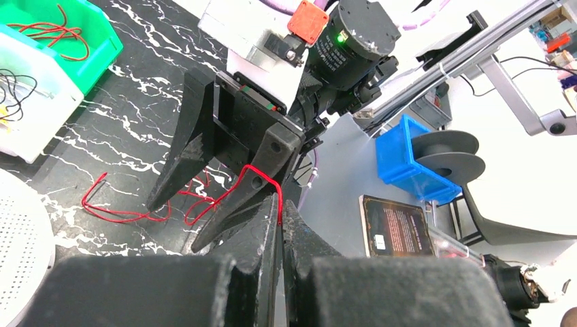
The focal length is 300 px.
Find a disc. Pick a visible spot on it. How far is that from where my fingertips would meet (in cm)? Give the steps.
Where the fingertips would meet: pixel (278, 201), depth ≈ 14.9 cm
Disc: pixel (459, 166), depth ≈ 71.7 cm
Forward = object depth - fingertip depth = 71.7 - 14.9 = 56.8 cm
Right of the fingertips ≈ 43.6 cm
Down from the fingertips ≈ -1.7 cm
Straight-line distance = sqrt(forward^2 + right^2 + down^2) = sqrt(56.8^2 + 43.6^2 + (-1.7)^2) = 71.6 cm
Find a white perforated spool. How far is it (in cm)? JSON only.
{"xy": [26, 236], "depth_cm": 29.6}
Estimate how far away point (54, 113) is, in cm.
38.1
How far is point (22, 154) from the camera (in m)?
0.34
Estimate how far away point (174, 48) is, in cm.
58.6
